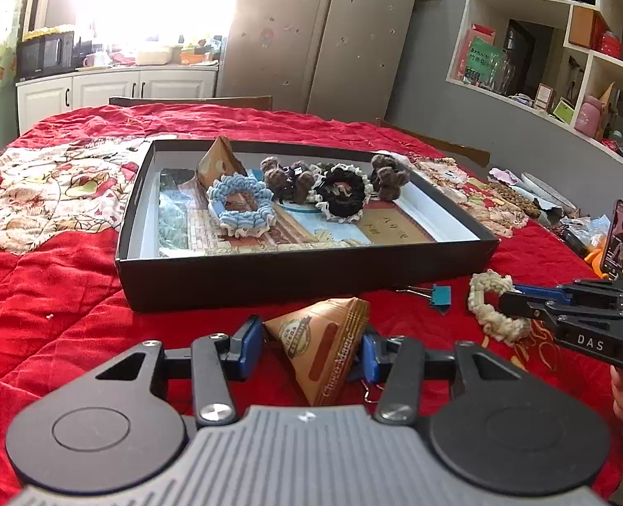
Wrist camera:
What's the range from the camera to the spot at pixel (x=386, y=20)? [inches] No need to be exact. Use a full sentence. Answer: The spot at pixel (x=386, y=20) appears at a camera distance of 49 in.
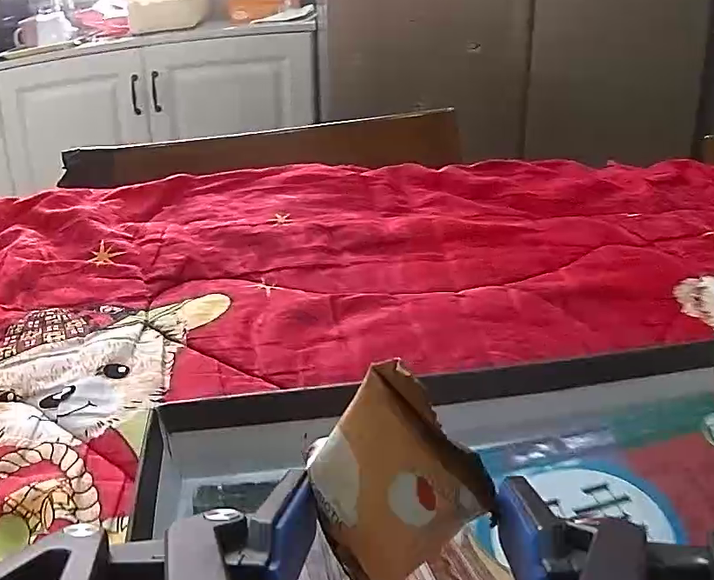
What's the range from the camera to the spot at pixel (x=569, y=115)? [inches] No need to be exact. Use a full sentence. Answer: The spot at pixel (x=569, y=115) appears at a camera distance of 55 in.
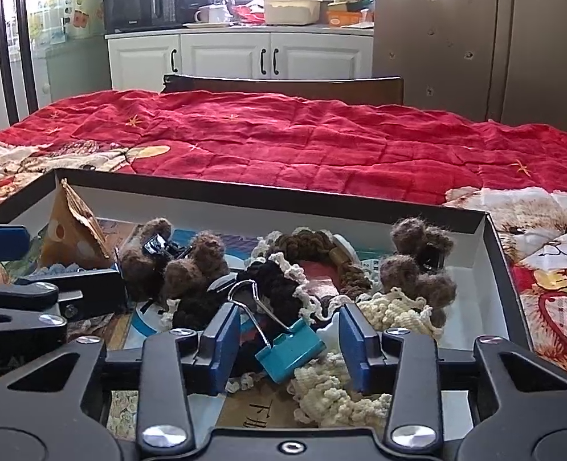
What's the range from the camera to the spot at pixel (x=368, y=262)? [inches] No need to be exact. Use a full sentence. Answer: The spot at pixel (x=368, y=262) appears at a camera distance of 9 in.
